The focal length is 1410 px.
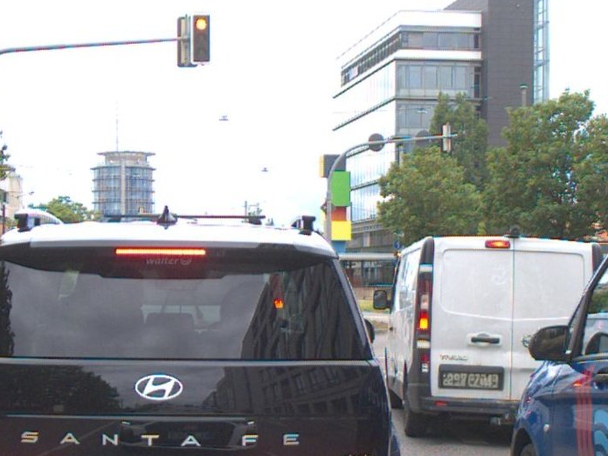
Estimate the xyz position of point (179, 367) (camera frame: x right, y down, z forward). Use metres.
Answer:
(-0.43, 0.46, 4.87)

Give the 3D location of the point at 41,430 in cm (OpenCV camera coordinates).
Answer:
(-90, 66, 478)

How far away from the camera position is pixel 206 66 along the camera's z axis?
2805cm

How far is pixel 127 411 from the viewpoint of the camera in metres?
4.80

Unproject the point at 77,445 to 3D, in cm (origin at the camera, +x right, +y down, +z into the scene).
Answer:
(-79, 72, 484)

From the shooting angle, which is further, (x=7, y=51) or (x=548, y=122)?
(x=548, y=122)

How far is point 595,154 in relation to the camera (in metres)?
62.5

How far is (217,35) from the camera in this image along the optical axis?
27983 mm

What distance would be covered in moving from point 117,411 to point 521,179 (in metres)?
62.6

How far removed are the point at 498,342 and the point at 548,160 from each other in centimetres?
5297

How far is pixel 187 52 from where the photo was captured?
92.8 ft

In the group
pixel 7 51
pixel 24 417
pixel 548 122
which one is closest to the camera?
pixel 24 417

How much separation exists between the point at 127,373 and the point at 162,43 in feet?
78.3

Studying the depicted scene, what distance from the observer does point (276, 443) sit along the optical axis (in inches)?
192

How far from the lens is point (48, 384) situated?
494 cm

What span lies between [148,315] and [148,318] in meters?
0.09

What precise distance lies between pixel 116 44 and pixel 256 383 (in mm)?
24132

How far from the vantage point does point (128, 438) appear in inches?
187

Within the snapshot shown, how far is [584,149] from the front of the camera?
65.6 meters

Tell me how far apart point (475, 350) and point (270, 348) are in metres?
8.72

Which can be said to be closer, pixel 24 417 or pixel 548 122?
pixel 24 417

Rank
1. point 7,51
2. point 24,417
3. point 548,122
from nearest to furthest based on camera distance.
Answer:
point 24,417 → point 7,51 → point 548,122
